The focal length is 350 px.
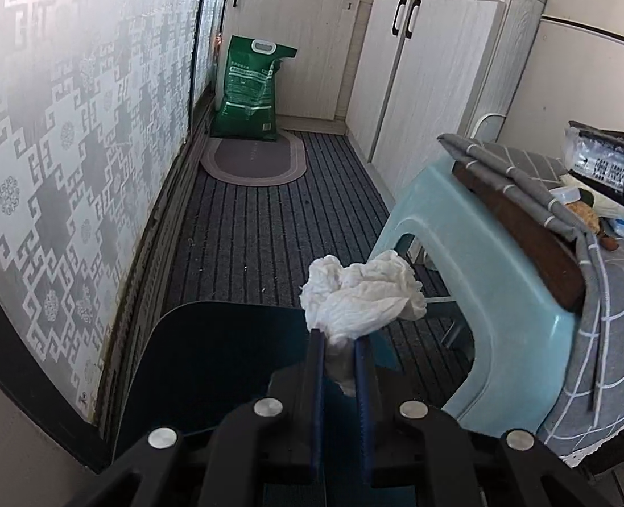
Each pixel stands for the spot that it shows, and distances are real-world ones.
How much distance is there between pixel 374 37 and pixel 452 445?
137.4cm

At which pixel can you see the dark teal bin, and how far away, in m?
(228,365), 0.363 m

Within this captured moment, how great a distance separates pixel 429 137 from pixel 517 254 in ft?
2.158

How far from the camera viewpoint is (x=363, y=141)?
4.037 feet

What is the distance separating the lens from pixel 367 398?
3.33 inches

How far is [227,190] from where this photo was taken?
39.84 inches

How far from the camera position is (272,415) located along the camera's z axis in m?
0.077

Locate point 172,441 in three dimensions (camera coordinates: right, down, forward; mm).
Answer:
(-33, 43, 67)

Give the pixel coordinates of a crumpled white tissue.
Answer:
(362, 299)

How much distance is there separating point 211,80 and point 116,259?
4.317 ft

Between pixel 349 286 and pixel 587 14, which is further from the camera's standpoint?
pixel 587 14

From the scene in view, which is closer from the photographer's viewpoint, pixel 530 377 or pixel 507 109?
pixel 530 377

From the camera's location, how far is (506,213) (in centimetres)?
21.6

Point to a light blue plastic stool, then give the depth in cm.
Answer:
[479,285], 22.9 cm

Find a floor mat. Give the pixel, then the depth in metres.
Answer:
(254, 157), 1.207 metres

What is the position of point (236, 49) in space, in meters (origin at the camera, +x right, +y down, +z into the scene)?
(-0.309, -0.792, 1.179)

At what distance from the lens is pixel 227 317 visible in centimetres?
32.6

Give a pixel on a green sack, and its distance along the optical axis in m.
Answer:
[251,89], 1.234 m

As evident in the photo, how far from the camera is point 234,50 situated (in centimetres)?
117.7

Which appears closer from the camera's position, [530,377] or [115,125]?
[530,377]

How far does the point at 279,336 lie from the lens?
1.129 ft

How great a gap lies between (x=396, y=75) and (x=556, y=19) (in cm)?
58.6
